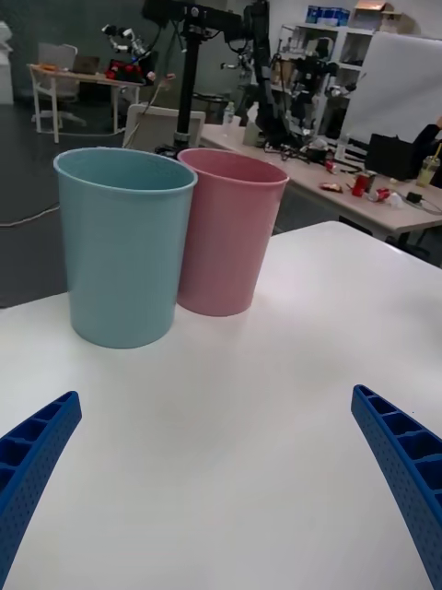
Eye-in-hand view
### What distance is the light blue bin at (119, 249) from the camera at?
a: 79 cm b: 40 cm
b

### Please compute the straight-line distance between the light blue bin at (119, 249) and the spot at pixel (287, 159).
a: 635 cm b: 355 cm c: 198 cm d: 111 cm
c

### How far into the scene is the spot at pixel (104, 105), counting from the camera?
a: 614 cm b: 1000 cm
a

